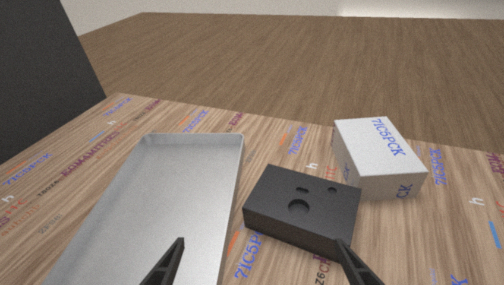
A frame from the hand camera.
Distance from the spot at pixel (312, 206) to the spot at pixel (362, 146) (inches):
4.1
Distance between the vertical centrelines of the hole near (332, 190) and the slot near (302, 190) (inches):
1.2
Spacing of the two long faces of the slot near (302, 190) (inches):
0.3
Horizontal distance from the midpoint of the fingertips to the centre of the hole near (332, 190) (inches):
4.5
